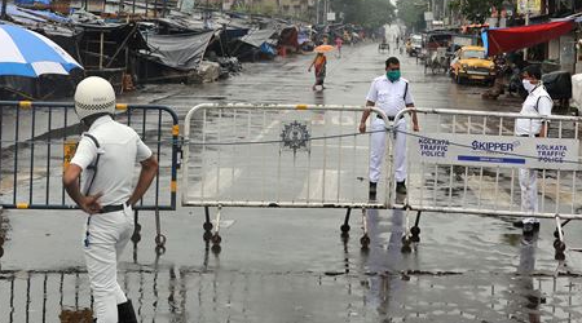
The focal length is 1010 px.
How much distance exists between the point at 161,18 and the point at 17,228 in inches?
1548

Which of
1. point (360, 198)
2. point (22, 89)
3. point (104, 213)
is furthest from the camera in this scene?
point (22, 89)

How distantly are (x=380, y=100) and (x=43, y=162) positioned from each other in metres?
6.01

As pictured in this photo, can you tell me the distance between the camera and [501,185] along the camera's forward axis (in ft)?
46.1

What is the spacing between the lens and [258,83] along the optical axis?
42.4 meters

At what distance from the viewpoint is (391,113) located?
12.8m

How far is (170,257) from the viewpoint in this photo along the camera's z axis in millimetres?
9491

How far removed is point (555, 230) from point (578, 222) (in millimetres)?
1122

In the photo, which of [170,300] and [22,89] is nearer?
[170,300]

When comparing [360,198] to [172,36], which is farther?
[172,36]

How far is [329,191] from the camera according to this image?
12.6 metres

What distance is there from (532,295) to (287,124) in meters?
3.50

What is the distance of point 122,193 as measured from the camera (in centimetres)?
606

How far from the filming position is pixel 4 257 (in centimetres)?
946

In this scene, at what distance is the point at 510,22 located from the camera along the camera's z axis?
52.0 metres

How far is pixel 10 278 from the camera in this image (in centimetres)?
869

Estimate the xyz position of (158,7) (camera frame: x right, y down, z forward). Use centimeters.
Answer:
(-747, -871, 5684)

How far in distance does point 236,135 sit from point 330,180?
7.65 feet

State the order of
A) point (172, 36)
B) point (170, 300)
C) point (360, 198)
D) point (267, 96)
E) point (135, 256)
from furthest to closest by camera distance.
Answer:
point (172, 36), point (267, 96), point (360, 198), point (135, 256), point (170, 300)

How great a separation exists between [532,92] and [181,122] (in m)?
13.4

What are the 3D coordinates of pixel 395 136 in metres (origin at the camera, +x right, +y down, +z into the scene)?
(1.10, -0.27, 10.61)

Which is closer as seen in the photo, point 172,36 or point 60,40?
point 60,40

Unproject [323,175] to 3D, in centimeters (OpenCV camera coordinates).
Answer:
(36, 15, 1085)
